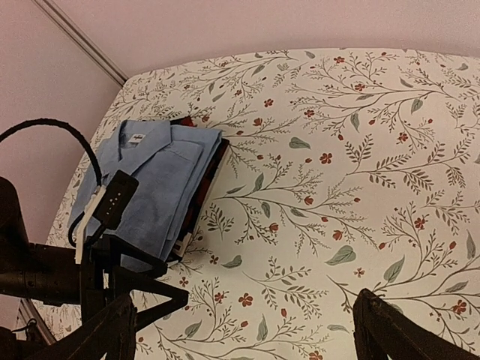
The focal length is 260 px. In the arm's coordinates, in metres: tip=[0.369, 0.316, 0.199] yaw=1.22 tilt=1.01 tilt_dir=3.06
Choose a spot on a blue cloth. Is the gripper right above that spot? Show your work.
Blue cloth: pixel (167, 157)
Spot straight below the gripper: (315, 306)
Gap right in the picture ≈ -0.170 m
Gap up in the picture ≈ 0.206 m
Picture right, in the arm's axes = (cos(yaw), sin(yaw)) = (cos(1.22), sin(1.22)) = (0.344, 0.939)
Picture up, in the arm's axes = (-sin(yaw), cos(yaw)) = (-0.939, 0.344)
Move = gap right × picture right + gap up × picture up = -0.170 × (0.344, 0.939) + 0.206 × (-0.939, 0.344) = (-0.252, -0.089) m
New position = tip + move = (0.369, 0.316) + (-0.252, -0.089) = (0.117, 0.227) m
Length of the move = √((-0.252)² + (-0.089)²) = 0.267 m
Lined up (within 0.02 m)? 0.267 ≥ 0.02, so no
